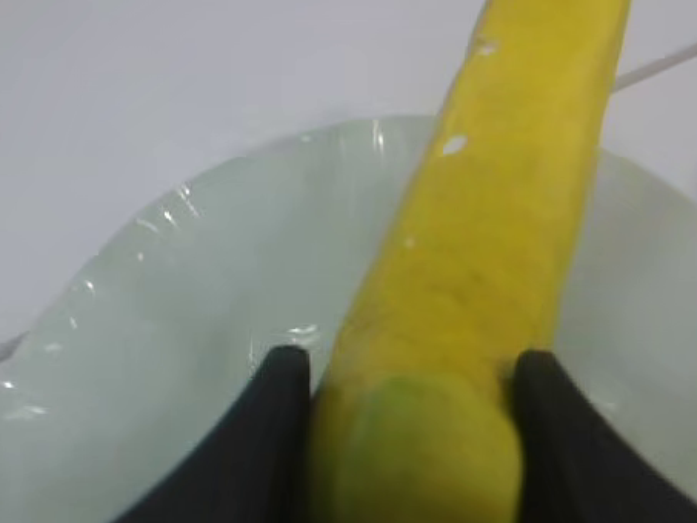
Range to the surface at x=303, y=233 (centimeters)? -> Looks like 25.2 cm.
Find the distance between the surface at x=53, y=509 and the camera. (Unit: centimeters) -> The camera is 19.9 cm from the surface at x=53, y=509.
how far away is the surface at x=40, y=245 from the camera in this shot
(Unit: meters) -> About 0.308 m from the camera.
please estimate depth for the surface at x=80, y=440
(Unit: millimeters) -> Around 212 mm.
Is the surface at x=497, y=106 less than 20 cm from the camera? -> Yes
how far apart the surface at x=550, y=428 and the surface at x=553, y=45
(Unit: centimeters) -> They're about 8.7 cm apart.
